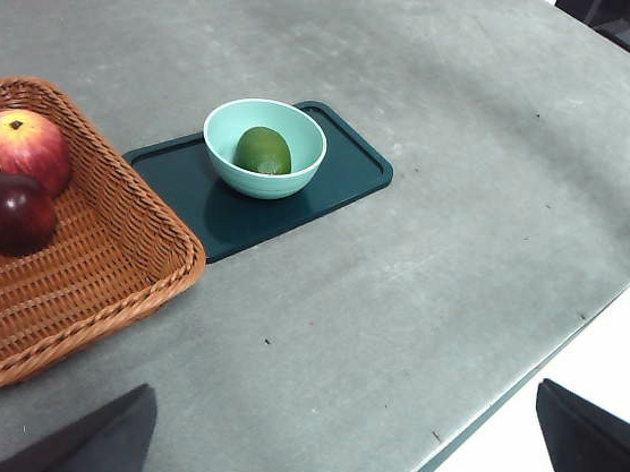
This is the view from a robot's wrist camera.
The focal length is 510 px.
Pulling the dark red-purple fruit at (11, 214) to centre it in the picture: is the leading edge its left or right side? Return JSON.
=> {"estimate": "right"}
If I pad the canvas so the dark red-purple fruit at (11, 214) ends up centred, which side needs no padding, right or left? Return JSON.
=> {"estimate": "right"}
